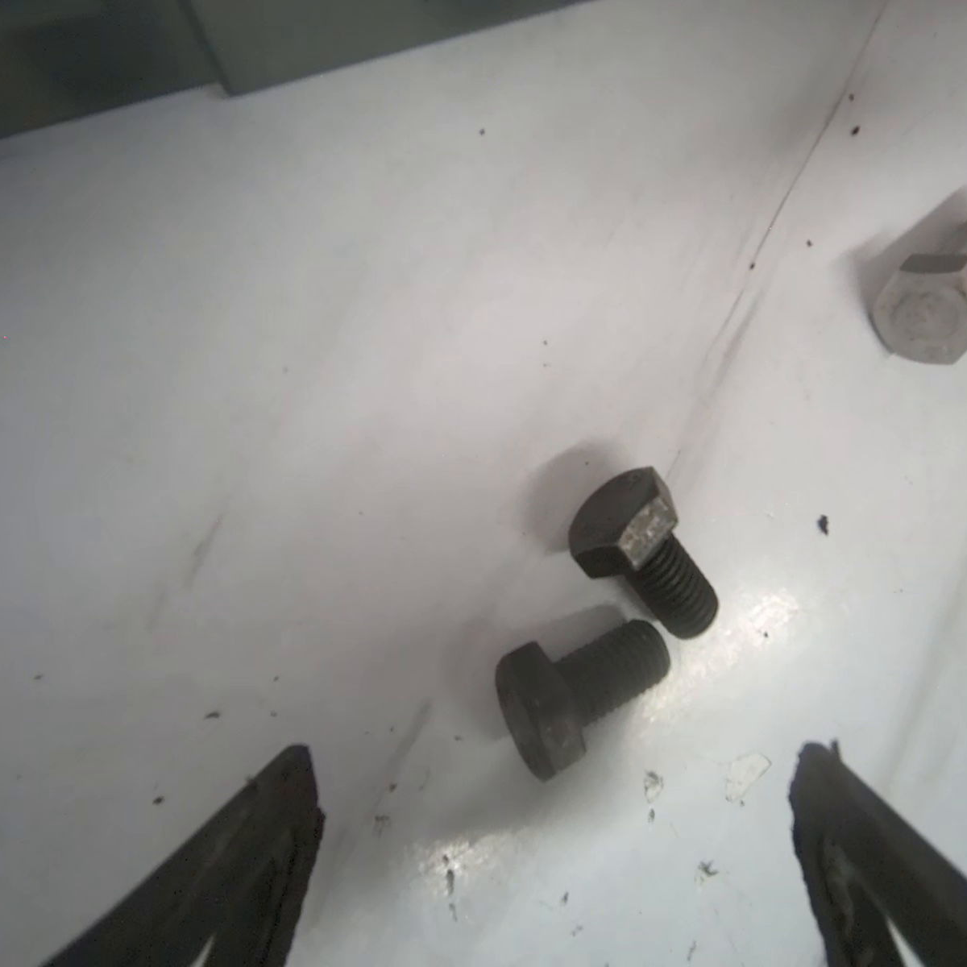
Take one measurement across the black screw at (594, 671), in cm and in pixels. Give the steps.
Real span ≈ 3.5 cm
Edge pixels: (509, 729), (656, 631)
Apparent span = sqrt((656 - 509)^2 + (729 - 631)^2) = 177 px
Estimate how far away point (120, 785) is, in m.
0.098
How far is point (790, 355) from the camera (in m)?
0.138
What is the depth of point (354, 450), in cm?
10.9
